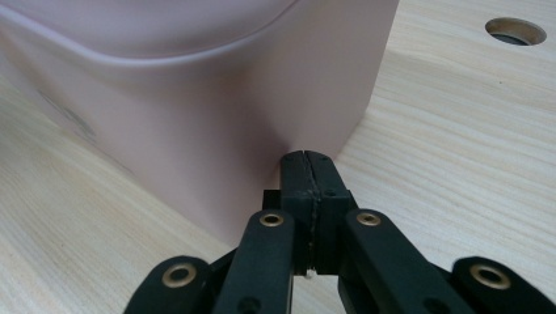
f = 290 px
please estimate depth for the spot at (375, 173) approx. 18.3cm
Does the spot at (37, 211) sit beyond the 40cm mark from the camera? True or false? false
Is it the case that the spot at (47, 211) is closer to the camera than the spot at (285, 280)? True or false? false
